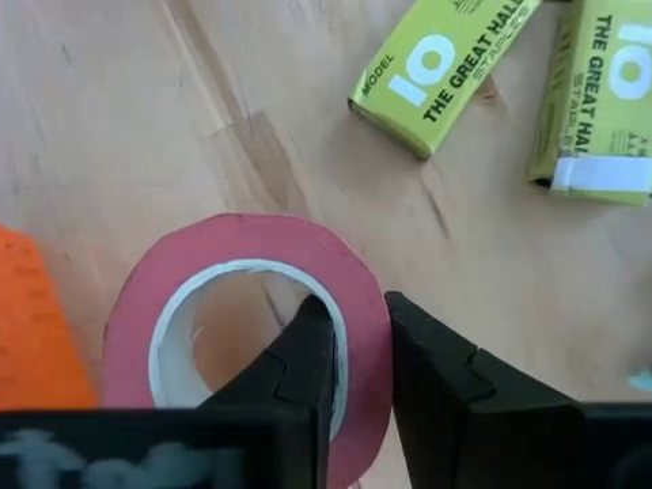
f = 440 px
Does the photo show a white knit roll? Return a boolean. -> False
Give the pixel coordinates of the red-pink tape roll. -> (x=242, y=338)
